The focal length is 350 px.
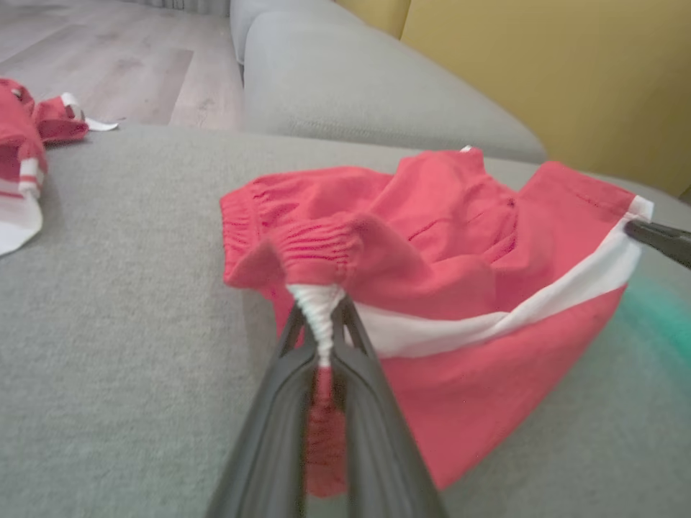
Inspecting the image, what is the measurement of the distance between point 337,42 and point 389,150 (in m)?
0.65

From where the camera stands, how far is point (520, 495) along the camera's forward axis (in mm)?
149

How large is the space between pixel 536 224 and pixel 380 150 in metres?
0.21

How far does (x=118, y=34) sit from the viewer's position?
192.3 centimetres

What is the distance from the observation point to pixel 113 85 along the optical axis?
52.99 inches

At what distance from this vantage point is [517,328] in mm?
173

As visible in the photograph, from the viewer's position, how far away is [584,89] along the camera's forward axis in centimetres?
71.5

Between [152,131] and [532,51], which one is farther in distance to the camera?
[532,51]

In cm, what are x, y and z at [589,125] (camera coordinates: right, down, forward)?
(47.1, -25.8, 70.5)

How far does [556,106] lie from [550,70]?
9.0cm

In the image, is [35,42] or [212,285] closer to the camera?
[212,285]

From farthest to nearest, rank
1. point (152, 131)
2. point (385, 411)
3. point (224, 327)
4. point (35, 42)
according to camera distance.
point (35, 42) → point (152, 131) → point (224, 327) → point (385, 411)

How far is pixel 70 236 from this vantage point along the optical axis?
0.622 ft

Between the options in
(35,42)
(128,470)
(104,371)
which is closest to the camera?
(128,470)

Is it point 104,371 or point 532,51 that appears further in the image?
point 532,51

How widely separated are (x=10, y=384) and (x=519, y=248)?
25.2 centimetres

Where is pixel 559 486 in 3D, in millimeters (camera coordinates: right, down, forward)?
(96, 102, 155)

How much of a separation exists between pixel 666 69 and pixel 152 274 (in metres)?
0.83

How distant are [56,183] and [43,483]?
0.20 metres

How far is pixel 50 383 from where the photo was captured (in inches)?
5.19

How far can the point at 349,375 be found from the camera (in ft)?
0.24

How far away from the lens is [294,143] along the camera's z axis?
1.194 ft

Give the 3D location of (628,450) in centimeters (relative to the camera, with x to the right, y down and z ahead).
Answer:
(14.3, 9.7, 17.6)
